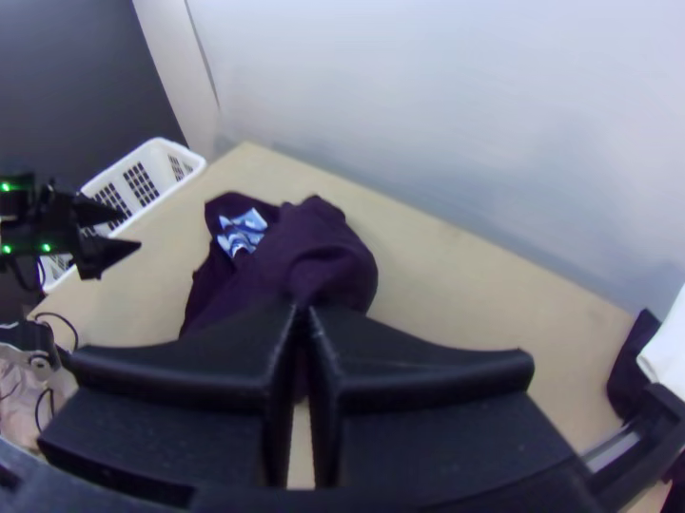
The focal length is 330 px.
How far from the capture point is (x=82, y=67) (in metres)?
0.934

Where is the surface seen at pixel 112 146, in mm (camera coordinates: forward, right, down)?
(1261, -1134, -522)

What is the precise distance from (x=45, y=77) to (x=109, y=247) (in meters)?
1.348

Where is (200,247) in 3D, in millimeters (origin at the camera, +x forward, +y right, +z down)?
(588, -272, -13)

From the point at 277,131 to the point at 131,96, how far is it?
94.9 cm

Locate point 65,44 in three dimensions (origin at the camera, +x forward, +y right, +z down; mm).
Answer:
(803, -1207, -908)

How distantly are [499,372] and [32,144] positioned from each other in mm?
1740

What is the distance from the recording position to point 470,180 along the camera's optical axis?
61.7cm

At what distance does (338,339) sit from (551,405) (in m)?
0.444

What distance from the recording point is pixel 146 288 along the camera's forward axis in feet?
1.752

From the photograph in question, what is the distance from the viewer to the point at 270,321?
7.4cm

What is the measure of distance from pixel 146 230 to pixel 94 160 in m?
1.037

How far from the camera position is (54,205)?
0.267 m

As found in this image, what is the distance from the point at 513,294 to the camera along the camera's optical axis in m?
0.459

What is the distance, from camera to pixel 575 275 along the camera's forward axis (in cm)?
56.7

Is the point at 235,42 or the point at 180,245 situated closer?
the point at 180,245

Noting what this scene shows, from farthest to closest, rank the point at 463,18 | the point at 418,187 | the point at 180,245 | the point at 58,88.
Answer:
1. the point at 58,88
2. the point at 418,187
3. the point at 180,245
4. the point at 463,18

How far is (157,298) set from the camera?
0.518 meters

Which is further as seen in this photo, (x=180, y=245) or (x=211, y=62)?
(x=211, y=62)

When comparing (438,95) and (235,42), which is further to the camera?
(235,42)

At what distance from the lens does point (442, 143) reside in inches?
23.67

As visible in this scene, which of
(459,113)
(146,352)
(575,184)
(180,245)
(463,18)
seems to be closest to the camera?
(146,352)

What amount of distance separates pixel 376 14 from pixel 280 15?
0.272 metres
